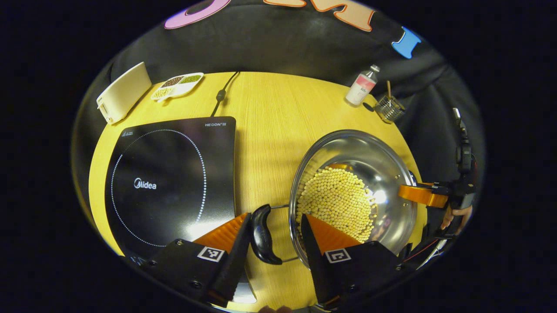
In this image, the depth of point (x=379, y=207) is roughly 0.20 m.
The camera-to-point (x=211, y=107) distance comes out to 0.27 m.
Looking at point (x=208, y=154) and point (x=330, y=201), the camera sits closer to point (x=208, y=154).
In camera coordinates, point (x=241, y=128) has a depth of 0.25 m.
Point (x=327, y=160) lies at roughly 0.21 m from the camera.
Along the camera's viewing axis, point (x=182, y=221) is 0.11 m out.
